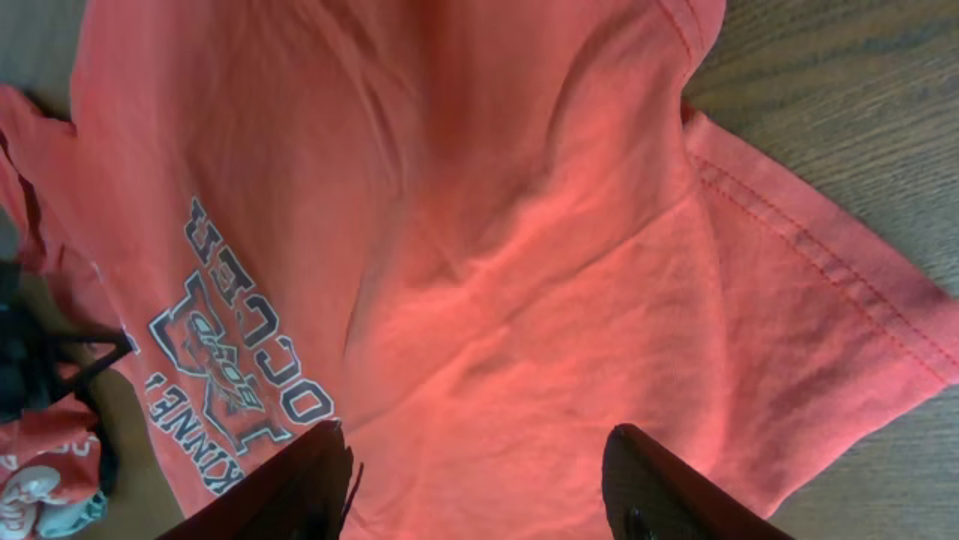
[request] Is the pointing axis of your fingers within 0.02 m of the shirt seen at (405, 218)? Yes or no?
[reply] no
[request] By how much should the gripper move forward to bring its tips level with the shirt seen at (405, 218) in metres?
[reply] 0.173
